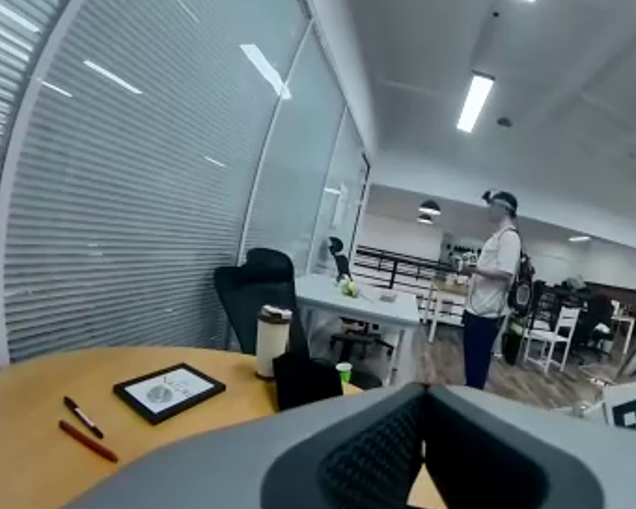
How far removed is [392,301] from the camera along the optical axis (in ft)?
6.316

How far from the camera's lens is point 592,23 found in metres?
1.297

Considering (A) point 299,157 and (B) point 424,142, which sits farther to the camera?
(B) point 424,142

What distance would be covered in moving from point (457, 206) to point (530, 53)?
269.8 cm

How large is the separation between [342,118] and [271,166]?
1241 millimetres

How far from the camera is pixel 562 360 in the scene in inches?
99.54

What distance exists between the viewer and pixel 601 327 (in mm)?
2710

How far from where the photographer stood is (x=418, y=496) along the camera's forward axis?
0.400m

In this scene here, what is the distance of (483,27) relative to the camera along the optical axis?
204.7 cm

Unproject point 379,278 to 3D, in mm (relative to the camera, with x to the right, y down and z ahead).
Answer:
(1006, 411, 4643)

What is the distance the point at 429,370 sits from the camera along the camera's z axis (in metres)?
2.483

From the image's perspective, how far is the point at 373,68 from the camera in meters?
2.811

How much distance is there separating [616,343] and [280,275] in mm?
5799

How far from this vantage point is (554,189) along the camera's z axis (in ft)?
11.022

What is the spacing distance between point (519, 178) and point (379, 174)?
2299 millimetres

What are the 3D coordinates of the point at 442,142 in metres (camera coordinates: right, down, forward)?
(1.894, -1.823, 3.981)

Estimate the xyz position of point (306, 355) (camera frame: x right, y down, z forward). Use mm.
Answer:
(-76, 541, 1529)

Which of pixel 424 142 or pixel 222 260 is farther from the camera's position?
pixel 424 142

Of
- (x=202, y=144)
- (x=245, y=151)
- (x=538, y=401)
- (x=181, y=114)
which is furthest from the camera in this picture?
(x=538, y=401)

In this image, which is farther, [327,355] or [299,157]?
[327,355]

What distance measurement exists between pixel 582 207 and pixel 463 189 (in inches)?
83.82

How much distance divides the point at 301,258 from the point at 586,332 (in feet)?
13.677

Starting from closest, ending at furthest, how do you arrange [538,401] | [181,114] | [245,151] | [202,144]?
[181,114] < [202,144] < [245,151] < [538,401]
